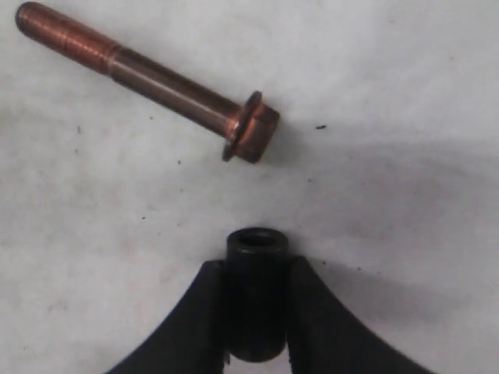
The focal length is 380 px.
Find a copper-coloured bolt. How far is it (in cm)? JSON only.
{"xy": [248, 125], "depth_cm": 9.7}
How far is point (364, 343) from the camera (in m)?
0.072
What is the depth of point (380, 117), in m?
0.104
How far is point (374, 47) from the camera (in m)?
0.100
